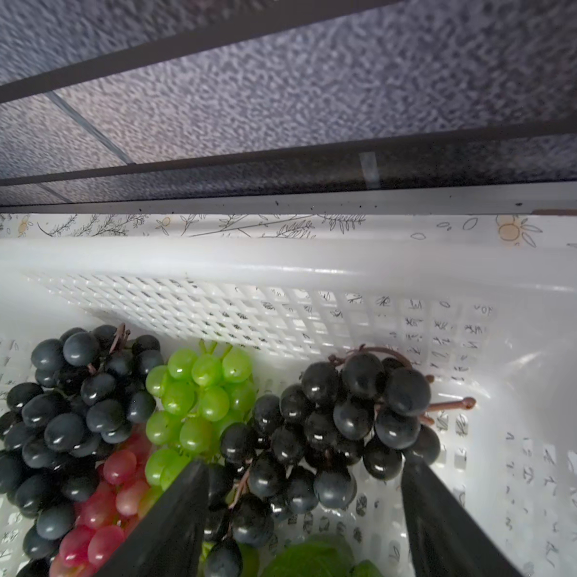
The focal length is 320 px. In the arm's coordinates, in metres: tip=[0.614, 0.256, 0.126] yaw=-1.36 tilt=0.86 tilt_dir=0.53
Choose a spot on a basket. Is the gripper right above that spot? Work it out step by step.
Basket: at (284, 260)
Spot straight below the gripper: (347, 453)
Offset right in the image ≈ -0.008 m
Offset up in the image ≈ 0.066 m
Image right, in the arm's axes = (cos(yaw), sin(yaw)) = (cos(-1.36), sin(-1.36)) = (0.209, -0.978)
Image up, in the arm's axes = (-sin(yaw), cos(yaw)) = (0.978, 0.209)
Move = offset right × image right + offset up × image up = -0.008 × (0.209, -0.978) + 0.066 × (0.978, 0.209) = (0.063, 0.022) m
New position = tip + move = (0.614, 0.256) + (0.063, 0.022) = (0.677, 0.278) m
Length of the move = √(0.063² + 0.022²) = 0.067 m
Lined up (within 0.02 m)? 0.067 ≥ 0.02, so no
